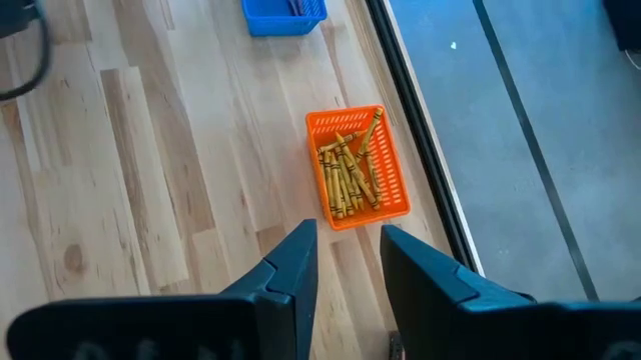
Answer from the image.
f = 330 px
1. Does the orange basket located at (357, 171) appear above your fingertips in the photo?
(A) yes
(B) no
A
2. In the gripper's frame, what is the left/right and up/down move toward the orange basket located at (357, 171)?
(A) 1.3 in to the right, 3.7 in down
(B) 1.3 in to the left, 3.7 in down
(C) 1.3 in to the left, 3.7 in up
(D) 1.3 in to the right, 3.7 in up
A
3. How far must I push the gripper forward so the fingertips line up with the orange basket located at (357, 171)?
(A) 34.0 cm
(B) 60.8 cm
A
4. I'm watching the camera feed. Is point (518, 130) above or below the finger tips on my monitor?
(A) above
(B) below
A
